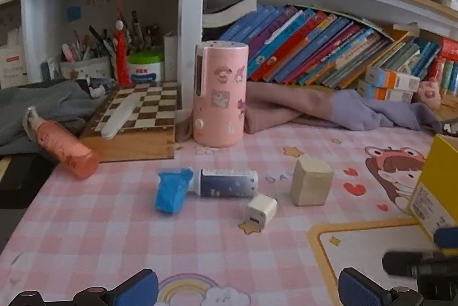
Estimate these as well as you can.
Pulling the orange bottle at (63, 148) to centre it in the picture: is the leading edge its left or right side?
right
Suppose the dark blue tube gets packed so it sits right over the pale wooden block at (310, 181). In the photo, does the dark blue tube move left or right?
right
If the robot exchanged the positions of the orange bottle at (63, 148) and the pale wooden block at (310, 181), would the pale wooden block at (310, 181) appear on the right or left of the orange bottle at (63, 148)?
left
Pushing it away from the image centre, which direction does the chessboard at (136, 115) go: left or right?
left
